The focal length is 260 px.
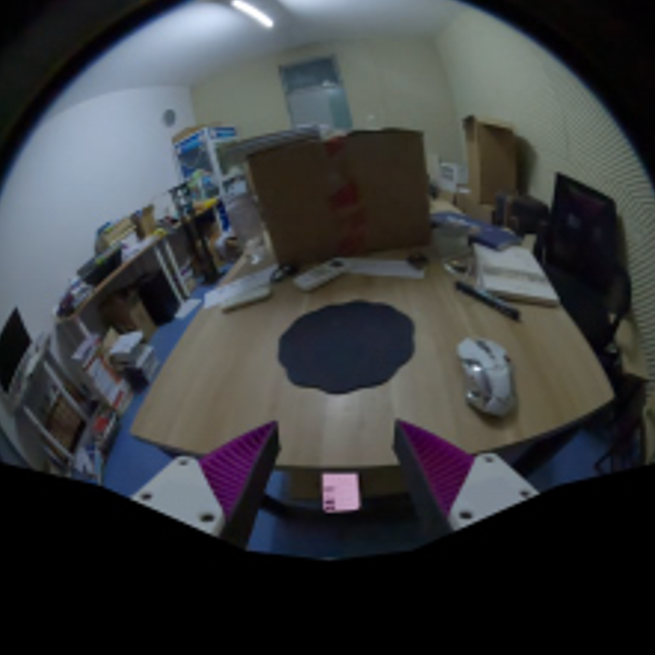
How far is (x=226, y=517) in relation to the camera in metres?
0.065

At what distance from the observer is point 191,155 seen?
252.3cm

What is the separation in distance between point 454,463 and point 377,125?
13.026 feet

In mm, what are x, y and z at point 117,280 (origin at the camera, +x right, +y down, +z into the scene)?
(-1964, -436, 1771)

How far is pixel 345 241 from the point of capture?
2.030ft

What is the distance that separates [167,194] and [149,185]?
0.347 metres

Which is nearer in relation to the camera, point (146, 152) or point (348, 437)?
point (348, 437)

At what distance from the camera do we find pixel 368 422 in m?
0.287

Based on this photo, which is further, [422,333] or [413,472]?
[422,333]

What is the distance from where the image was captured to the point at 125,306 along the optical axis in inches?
62.66

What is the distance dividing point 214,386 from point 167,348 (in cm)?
173.0

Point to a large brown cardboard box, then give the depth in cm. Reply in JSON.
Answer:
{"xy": [336, 197], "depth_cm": 54.6}

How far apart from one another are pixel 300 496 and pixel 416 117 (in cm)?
410.8

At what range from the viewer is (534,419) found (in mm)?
221

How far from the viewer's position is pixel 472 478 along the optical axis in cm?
7.8

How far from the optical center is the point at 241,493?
0.081 m

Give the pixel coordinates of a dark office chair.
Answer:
(585, 238)

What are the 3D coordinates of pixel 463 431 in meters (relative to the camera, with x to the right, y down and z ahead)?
(0.153, 0.117, 0.245)

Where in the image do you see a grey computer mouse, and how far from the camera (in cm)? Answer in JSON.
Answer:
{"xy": [487, 374], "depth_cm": 24.8}

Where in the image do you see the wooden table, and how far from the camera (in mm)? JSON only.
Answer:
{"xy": [235, 366], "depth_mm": 408}

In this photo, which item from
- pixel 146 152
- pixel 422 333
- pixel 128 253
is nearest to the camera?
pixel 422 333
